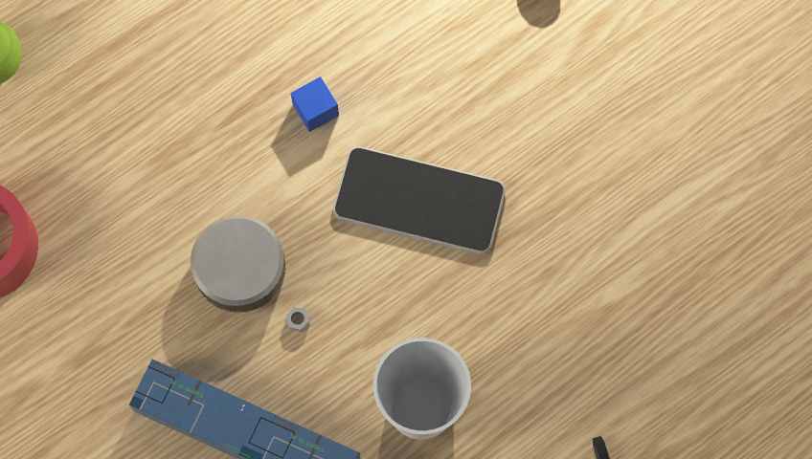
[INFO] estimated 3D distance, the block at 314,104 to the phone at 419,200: 0.13 m
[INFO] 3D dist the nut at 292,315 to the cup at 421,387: 0.14 m
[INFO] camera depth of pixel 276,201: 1.73 m
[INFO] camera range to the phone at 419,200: 1.73 m
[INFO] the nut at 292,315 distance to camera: 1.70 m
